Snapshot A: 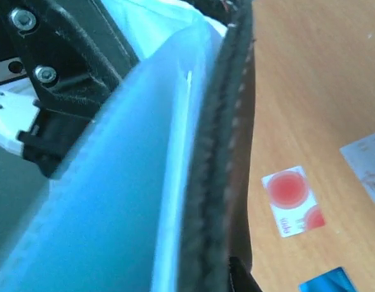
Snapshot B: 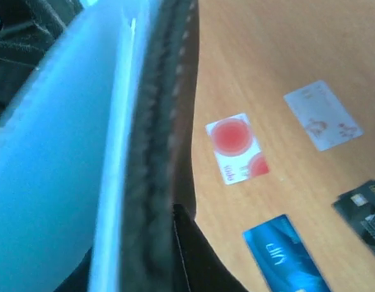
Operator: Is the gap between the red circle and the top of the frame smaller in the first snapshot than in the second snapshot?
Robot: No
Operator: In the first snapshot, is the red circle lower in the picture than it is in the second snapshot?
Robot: Yes
